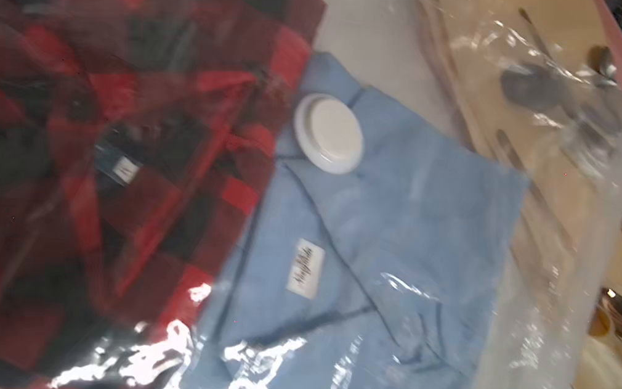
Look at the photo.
**Range to the surface at column 188, row 8 (mm)? Format: JSON**
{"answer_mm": 226}

**How far is it from the surface at column 188, row 8 over to the surface at column 239, row 293 (mm)? Format: JSON**
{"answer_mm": 147}

**What's the distance from my viewpoint to the surface at column 379, row 107 (mm)? Format: JSON**
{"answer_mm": 314}

**Give the depth of the surface at column 239, row 293 relative to the camera. [mm] Format: JSON**
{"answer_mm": 211}

**Seen from the camera, which is farther off, the surface at column 248, row 159 or the surface at column 178, row 268? Format: JSON**
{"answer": "surface at column 248, row 159"}

**Which of these two is further from the camera: the surface at column 452, row 163, the surface at column 334, row 278? Format: JSON**
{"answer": "surface at column 452, row 163"}

**The surface at column 379, row 107 to the surface at column 452, row 163, how far (mm)? Format: JSON**
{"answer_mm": 74}

